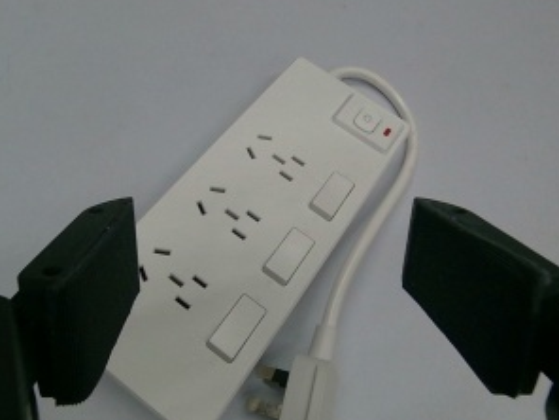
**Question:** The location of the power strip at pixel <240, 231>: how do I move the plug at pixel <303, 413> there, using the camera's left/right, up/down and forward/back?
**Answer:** left: 2.6 centimetres / up: 7.3 centimetres / forward: 3.9 centimetres

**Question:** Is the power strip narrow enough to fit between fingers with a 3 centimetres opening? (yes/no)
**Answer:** no

